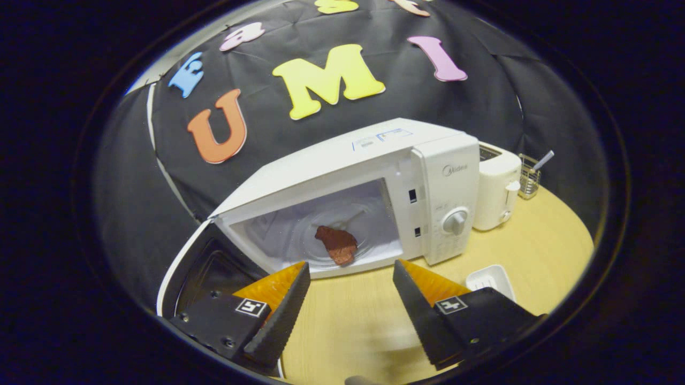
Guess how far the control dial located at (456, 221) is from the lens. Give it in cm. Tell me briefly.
Estimated at 18.4 centimetres.
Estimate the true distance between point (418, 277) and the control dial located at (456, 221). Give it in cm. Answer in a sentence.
My estimate is 12.5 centimetres.
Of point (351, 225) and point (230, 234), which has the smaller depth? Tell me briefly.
Going with point (230, 234).
